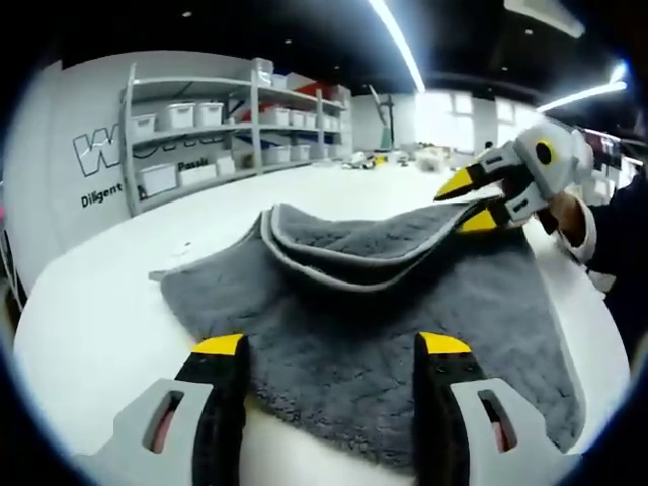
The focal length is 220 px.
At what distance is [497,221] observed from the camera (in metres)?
0.165

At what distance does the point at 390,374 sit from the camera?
0.307 ft

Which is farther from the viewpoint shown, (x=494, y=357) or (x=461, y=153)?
(x=461, y=153)

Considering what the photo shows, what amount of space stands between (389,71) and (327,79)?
1.420m

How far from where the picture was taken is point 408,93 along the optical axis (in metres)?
4.319

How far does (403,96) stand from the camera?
14.503ft

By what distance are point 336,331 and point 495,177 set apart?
0.224m

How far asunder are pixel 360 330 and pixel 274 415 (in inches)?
2.89

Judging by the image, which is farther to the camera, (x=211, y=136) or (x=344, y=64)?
(x=344, y=64)

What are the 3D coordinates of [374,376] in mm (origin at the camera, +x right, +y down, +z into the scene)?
(24, 68, 93)

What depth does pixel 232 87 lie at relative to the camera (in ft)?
5.935

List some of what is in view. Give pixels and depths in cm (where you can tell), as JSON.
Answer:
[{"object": "white table", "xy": [91, 304]}, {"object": "grey towel", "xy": [354, 344], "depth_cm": 11.5}]

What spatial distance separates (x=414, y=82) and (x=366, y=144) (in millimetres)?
2143

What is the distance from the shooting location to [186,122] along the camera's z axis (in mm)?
1408

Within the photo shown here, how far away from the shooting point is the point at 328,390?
0.291ft

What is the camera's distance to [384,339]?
0.383 feet

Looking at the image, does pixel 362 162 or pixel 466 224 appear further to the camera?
pixel 362 162

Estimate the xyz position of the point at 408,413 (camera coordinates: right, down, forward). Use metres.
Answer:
(0.037, 0.078, 0.070)
